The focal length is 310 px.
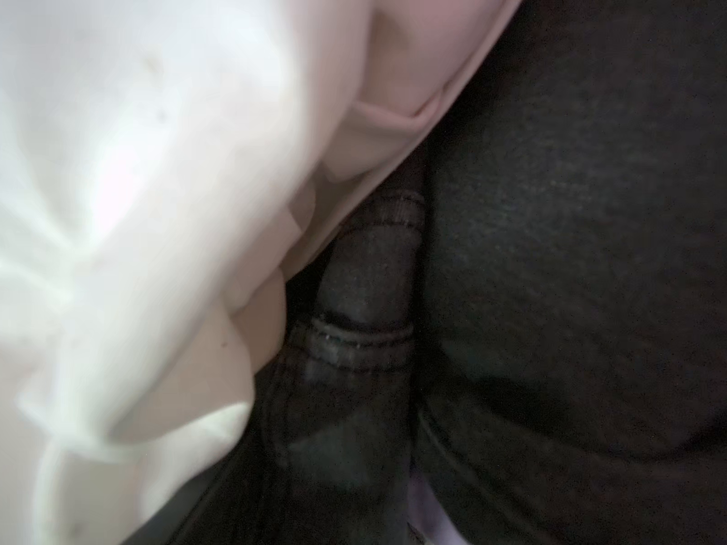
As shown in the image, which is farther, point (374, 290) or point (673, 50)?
point (374, 290)

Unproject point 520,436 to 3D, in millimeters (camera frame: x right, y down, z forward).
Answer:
(34, 33, 65)

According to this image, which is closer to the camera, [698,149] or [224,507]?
[698,149]

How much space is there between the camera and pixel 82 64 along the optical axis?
0.046m

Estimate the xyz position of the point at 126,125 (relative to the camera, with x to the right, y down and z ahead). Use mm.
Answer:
(-36, -21, 47)

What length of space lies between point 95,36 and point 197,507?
0.264 ft

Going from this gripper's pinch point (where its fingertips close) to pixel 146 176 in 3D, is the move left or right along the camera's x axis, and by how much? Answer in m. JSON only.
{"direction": "left", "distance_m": 0.036}

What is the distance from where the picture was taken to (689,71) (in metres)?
0.048

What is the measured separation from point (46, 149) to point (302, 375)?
2.54 inches

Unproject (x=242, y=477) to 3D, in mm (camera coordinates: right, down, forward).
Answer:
(-29, 47, 77)

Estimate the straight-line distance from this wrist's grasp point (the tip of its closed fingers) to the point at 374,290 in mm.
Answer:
46

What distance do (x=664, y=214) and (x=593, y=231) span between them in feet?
0.034

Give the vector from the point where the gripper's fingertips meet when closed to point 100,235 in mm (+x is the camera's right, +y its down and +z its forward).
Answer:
(-45, -54, -45)

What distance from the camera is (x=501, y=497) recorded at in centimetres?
6.4

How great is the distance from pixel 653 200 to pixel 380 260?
0.057 m

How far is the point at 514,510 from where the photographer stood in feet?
0.203

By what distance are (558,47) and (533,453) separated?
0.078m

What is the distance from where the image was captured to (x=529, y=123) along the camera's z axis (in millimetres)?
64

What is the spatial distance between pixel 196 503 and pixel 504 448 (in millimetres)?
66

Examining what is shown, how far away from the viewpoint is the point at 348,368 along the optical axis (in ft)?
0.268

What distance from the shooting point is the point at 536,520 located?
60mm

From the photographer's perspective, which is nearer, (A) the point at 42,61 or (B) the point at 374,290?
(A) the point at 42,61

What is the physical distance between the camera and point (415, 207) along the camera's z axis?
0.086 metres

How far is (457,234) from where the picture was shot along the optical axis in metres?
0.079
